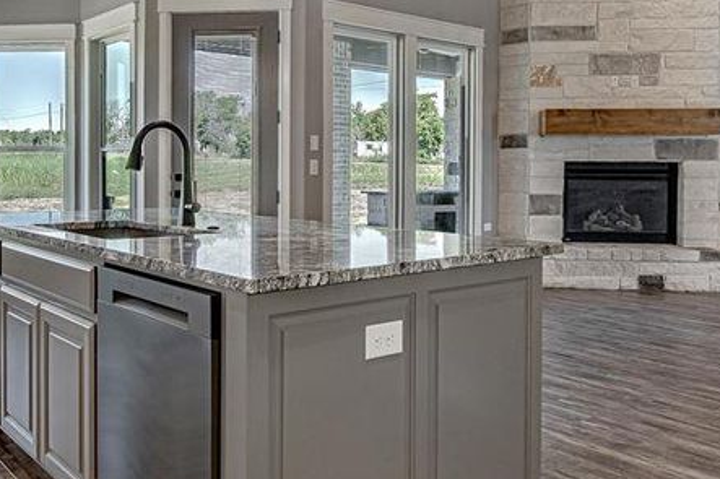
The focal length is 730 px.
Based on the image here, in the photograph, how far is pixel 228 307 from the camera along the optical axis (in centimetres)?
160

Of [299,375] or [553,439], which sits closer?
[299,375]

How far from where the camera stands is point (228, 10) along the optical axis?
5285 millimetres

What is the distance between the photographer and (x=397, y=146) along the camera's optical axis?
6.33 metres

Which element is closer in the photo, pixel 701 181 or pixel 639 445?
pixel 639 445

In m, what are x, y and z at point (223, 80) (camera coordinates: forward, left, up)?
(5.42, 1.05, 1.22)

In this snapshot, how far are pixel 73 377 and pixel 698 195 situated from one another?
6.21 m

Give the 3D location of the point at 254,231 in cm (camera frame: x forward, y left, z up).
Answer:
(250, 37, 3)

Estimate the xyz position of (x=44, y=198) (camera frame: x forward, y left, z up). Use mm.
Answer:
(6657, 3007, 387)

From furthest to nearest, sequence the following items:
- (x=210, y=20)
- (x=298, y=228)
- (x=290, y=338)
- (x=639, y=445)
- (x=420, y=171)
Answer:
1. (x=420, y=171)
2. (x=210, y=20)
3. (x=639, y=445)
4. (x=298, y=228)
5. (x=290, y=338)

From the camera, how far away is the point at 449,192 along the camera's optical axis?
701 centimetres

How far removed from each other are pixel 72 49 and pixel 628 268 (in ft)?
17.8

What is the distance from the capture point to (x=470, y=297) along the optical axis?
202 centimetres

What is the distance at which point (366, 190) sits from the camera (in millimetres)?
6190

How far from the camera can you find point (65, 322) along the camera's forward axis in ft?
7.32

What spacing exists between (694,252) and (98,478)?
606 cm

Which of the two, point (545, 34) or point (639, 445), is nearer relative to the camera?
point (639, 445)

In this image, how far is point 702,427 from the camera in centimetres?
345

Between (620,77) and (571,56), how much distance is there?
0.48m

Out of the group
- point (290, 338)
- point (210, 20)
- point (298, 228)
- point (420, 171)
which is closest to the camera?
point (290, 338)

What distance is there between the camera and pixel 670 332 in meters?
5.29

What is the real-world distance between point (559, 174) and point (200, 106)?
3526 millimetres

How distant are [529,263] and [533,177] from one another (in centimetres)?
503
